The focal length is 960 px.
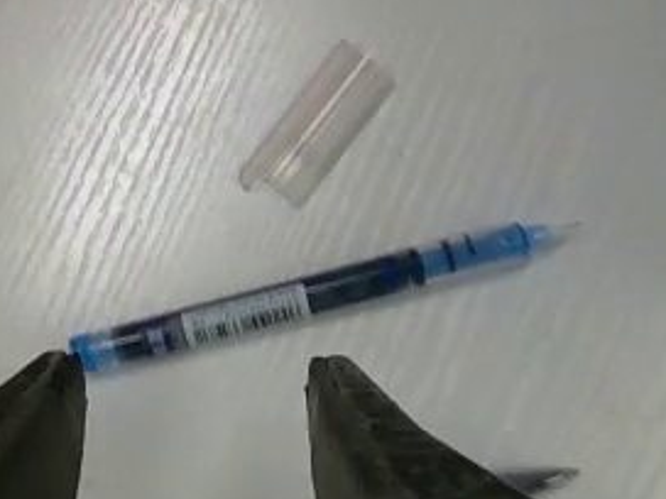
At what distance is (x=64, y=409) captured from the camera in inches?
5.30

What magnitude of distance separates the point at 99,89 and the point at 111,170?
21 millimetres

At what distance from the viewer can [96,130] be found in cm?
23.5

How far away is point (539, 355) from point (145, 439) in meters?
0.095

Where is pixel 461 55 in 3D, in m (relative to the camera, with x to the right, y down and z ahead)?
(0.031, -0.047, 0.239)

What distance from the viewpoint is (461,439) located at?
8.91 inches

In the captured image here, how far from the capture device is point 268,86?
0.237 m

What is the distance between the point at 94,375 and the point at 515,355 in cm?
10.0

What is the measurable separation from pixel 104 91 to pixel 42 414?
13.4cm

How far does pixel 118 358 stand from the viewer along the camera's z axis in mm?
225

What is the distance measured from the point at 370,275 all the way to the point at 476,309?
26 millimetres

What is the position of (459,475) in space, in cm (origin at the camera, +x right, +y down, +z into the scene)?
(1.2, 2.2, 9.6)

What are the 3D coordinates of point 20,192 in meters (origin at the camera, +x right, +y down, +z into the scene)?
(-0.078, -0.014, 0.232)

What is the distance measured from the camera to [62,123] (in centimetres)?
23.5

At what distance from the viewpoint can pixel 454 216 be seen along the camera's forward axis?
23.3 centimetres

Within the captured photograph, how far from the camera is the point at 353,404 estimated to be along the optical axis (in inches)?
4.66

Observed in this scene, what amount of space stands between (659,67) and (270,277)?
0.349 ft

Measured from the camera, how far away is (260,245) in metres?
0.232
